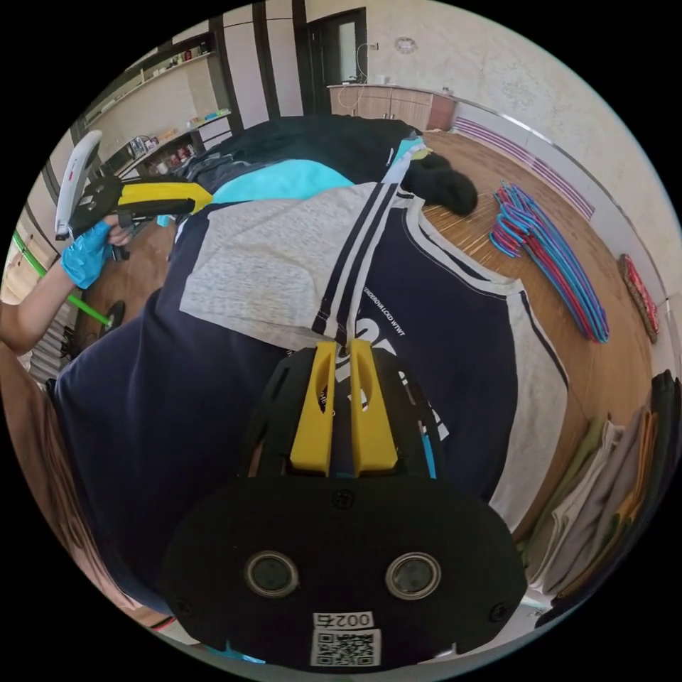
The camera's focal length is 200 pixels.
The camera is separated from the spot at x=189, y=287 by 20 cm.
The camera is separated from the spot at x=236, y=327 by 20 cm.
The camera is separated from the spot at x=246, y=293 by 21 cm.
